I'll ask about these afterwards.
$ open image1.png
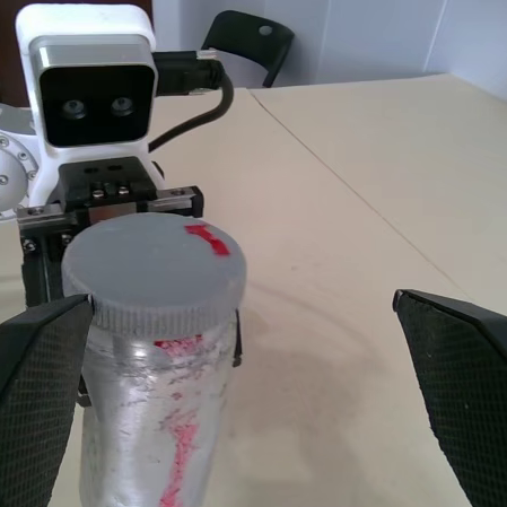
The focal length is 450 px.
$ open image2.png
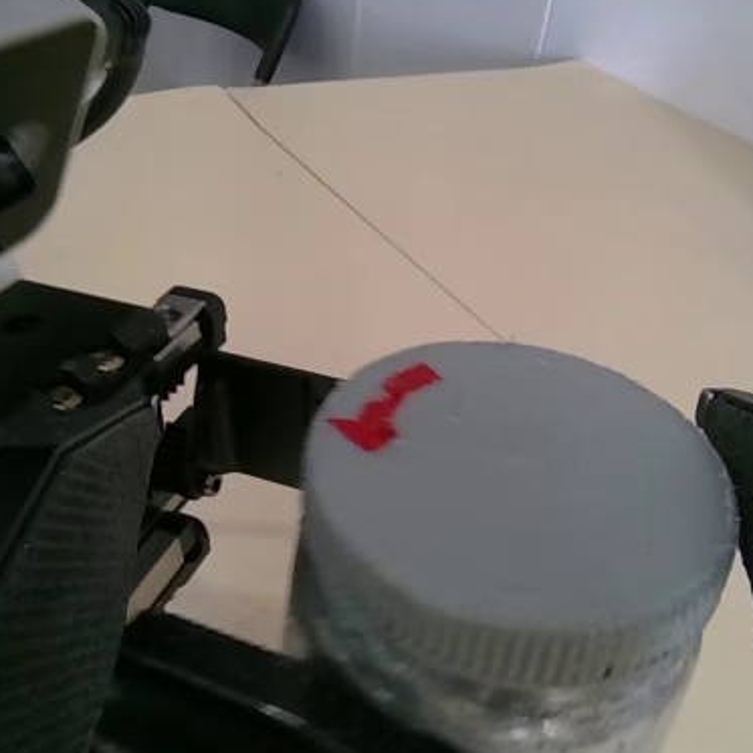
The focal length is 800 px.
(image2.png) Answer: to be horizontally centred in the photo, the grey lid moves left.
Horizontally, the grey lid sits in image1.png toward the left.
